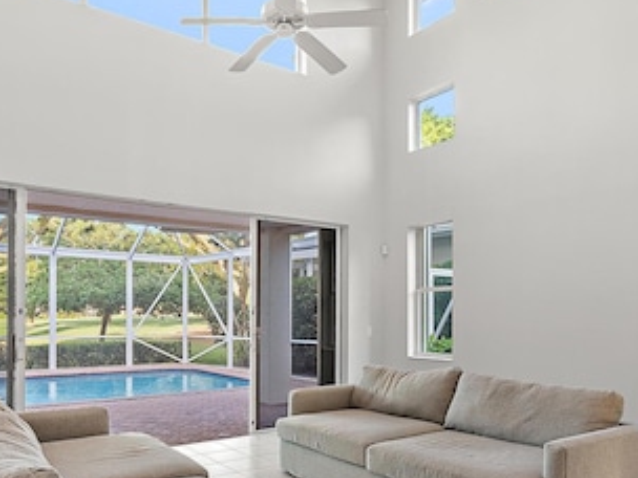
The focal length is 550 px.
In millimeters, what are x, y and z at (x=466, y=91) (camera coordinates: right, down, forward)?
(1475, -1454, 6129)

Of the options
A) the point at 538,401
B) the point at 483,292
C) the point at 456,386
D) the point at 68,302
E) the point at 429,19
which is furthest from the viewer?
the point at 68,302

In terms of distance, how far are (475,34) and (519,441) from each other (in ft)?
14.2

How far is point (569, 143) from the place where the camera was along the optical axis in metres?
5.20

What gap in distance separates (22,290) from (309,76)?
12.4ft

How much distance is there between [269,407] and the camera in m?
6.70

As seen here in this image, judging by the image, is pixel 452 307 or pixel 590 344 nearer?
pixel 590 344

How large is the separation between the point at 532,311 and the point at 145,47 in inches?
168

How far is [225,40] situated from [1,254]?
3009mm

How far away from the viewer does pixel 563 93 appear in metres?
5.32

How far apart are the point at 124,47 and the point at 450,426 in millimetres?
4171

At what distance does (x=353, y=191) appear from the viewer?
6635mm

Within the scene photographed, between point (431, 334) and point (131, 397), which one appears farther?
point (131, 397)

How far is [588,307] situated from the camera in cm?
485

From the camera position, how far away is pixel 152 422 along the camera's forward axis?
20.0ft

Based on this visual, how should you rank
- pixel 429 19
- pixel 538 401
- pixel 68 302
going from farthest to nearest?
pixel 68 302, pixel 429 19, pixel 538 401

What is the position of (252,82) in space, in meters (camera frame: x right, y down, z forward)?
(-0.71, -1.54, 5.88)

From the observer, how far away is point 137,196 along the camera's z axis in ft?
16.1

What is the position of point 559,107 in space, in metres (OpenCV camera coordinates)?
(2.08, -1.10, 5.32)

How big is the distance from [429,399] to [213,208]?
2.73 meters

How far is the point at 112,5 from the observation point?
510 cm

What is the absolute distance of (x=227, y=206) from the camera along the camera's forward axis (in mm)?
5468

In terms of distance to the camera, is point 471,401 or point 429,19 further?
point 429,19
